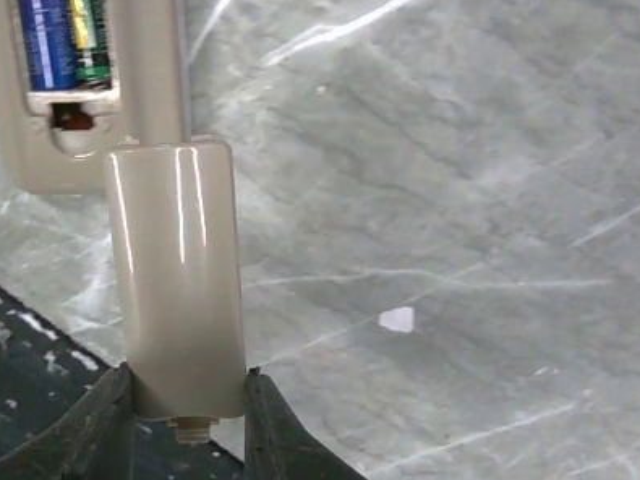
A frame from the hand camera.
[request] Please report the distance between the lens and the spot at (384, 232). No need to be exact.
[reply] About 20 centimetres.
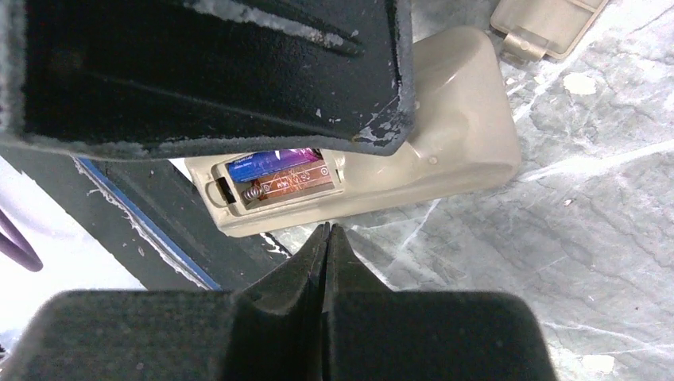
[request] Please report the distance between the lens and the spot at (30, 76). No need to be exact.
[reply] About 4 centimetres.
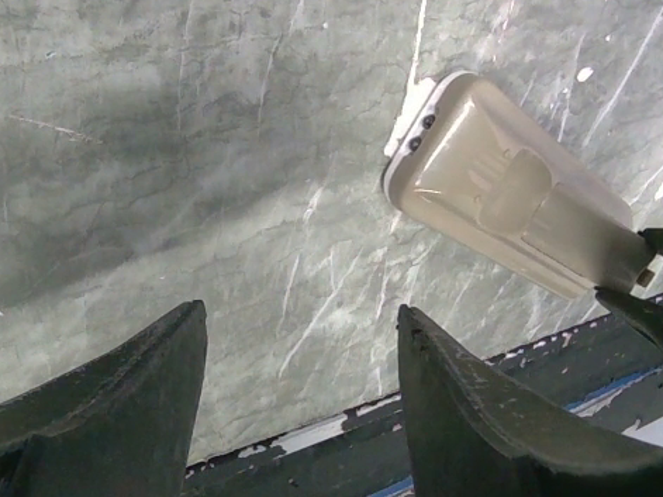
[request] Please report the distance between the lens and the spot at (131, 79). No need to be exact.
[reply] About 15 centimetres.
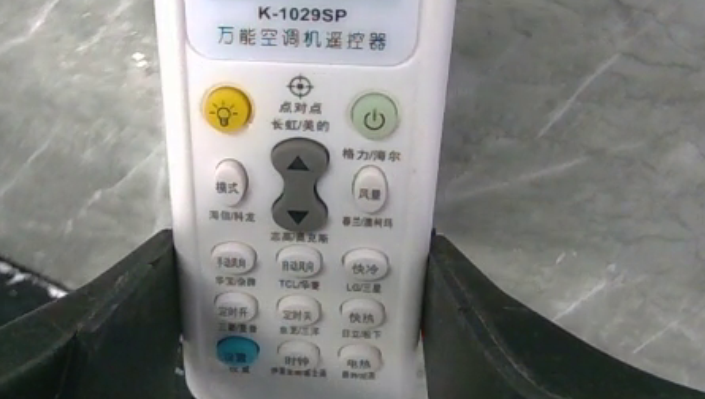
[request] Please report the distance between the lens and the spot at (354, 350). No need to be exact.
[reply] About 14 centimetres.
